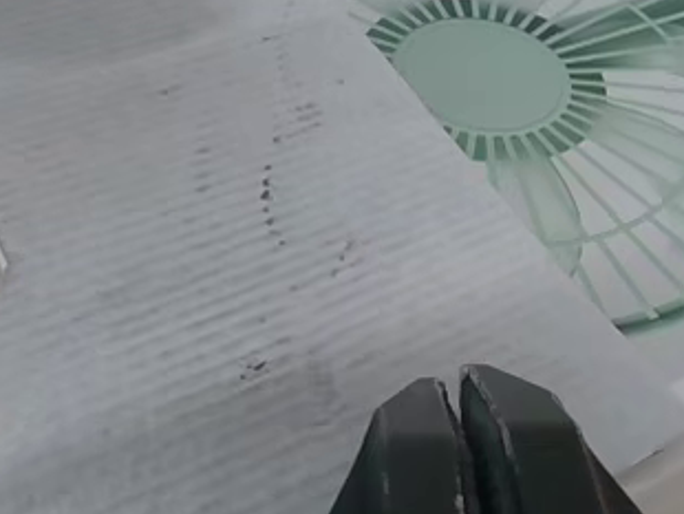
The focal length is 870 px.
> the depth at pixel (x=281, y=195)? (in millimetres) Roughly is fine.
123
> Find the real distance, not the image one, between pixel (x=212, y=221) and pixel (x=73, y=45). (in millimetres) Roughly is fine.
43
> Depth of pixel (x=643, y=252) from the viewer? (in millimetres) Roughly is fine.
121
